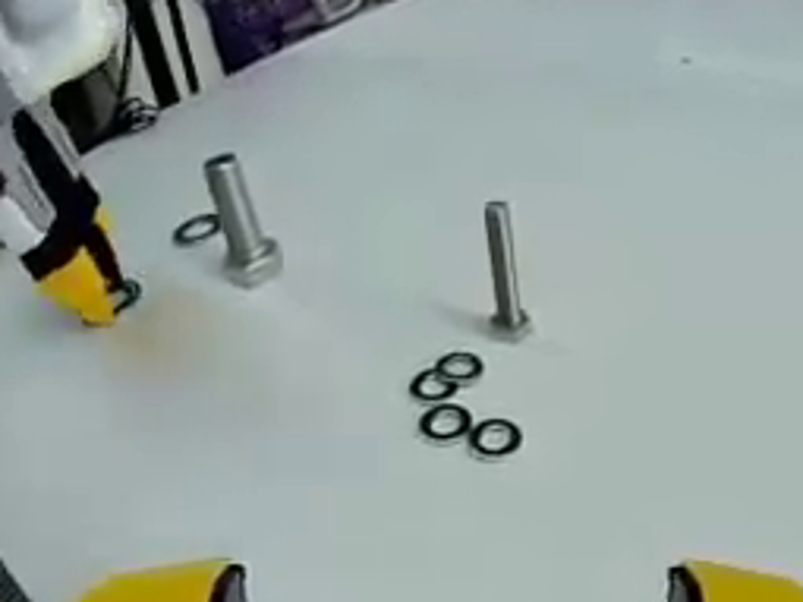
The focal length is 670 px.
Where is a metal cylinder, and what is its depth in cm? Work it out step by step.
Location: (247, 250)
Endpoints: (230, 156), (257, 283)
Size in the image = sqrt((257 - 230)^2 + (283 - 156)^2) = 130 px
True size ≈ 6.9 cm
Distance = focal length * true size / size in the image = 670 * 6.9 / 130 = 35.6 cm
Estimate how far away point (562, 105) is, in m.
0.485
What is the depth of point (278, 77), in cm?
68.5
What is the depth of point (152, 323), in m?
0.336
